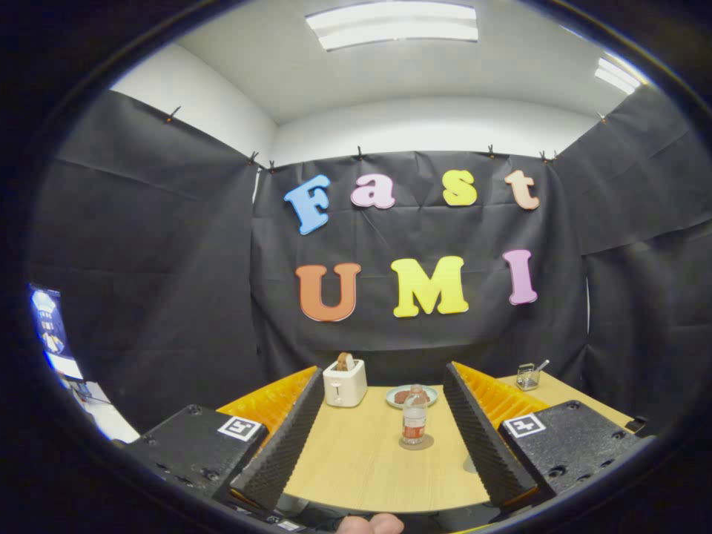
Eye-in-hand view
Q: Which is further off, the toaster at [345, 383] or the surface at [256, 176]?
A: The surface at [256, 176].
Q: The surface at [361, 271]: how much farther than the coaster at [417, 442]?
A: 0.662 metres.
Q: The plate at [432, 396] and the surface at [528, 239]: which of them is farther from the lens?
A: The surface at [528, 239].
Q: Who is nearer to the camera, the surface at [500, 282] or the surface at [292, 146]?
A: The surface at [500, 282].
Q: How far from the camera would you say the surface at [541, 131] is?
A: 1.333 metres.
Q: Range to the surface at [387, 247]?
A: 1.141 metres.
